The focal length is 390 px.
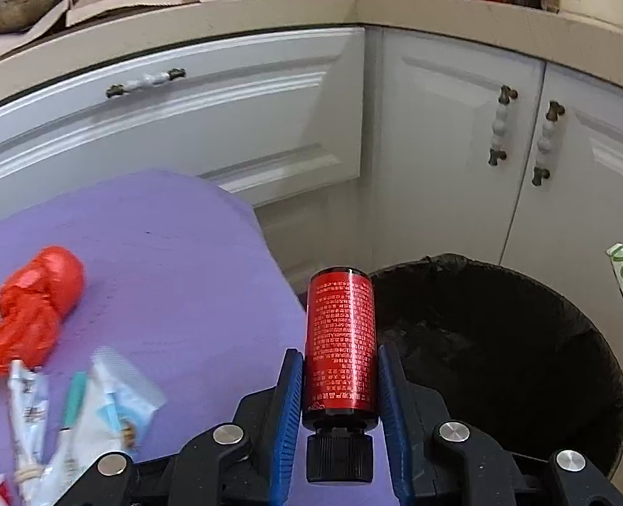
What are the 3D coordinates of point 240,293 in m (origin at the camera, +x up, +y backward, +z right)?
(-0.024, -0.222, -0.041)

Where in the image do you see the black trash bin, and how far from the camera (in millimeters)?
(555, 321), 303 millimeters

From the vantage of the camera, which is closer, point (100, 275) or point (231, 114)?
point (100, 275)

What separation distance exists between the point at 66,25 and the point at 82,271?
1.677 feet

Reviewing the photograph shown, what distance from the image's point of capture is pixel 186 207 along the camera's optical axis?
313mm

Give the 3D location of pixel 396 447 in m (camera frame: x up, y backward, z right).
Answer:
(-0.043, -0.076, 0.018)

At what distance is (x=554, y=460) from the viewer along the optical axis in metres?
0.058

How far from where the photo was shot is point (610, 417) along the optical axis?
210 mm

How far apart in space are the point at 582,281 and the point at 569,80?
26.9 cm

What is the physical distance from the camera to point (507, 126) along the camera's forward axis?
0.468 m

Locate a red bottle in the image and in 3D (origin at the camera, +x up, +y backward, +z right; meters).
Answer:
(341, 346), at (-0.027, -0.111, 0.009)

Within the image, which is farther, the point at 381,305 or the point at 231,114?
the point at 231,114

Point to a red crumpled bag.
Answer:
(35, 305)

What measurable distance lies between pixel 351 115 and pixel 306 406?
0.679 m

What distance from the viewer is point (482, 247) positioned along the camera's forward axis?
596 mm

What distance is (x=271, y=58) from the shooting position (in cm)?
56.7

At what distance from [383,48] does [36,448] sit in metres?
0.729

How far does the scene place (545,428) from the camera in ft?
0.979

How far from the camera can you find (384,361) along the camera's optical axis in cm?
10.5

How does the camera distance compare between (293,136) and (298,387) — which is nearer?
(298,387)

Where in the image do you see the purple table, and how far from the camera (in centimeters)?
(183,245), 26.7 centimeters
